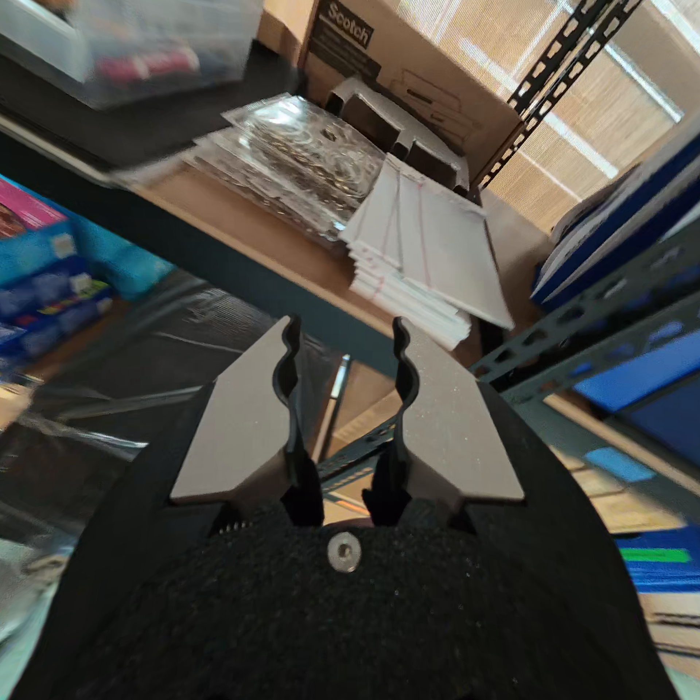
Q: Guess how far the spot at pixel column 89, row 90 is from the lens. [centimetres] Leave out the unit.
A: 22.6
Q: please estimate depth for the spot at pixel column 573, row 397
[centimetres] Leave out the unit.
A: 31.2
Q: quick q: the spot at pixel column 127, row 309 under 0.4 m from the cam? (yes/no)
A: No.
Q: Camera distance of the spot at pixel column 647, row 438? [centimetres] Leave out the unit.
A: 32.6
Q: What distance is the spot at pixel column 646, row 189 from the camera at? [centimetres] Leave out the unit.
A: 30.4
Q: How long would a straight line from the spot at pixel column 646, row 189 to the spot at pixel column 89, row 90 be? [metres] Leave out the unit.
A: 0.514
